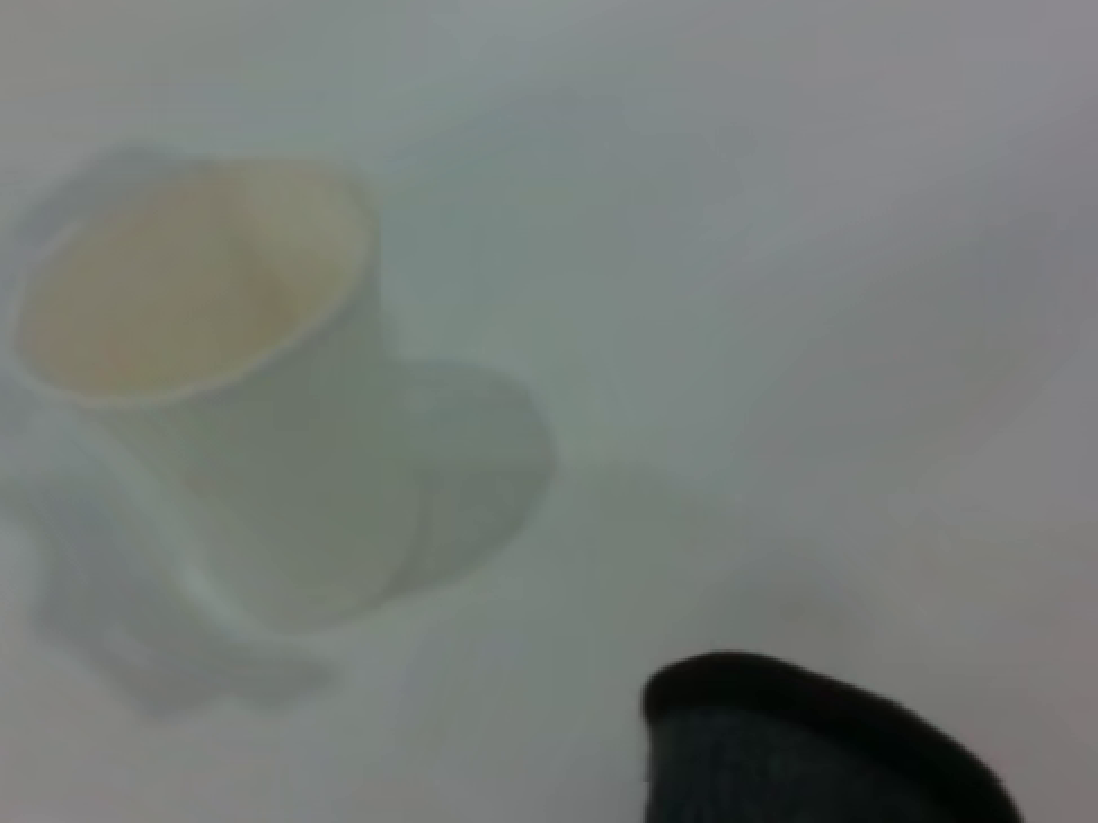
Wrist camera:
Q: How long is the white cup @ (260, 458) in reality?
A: Probably 96 mm.
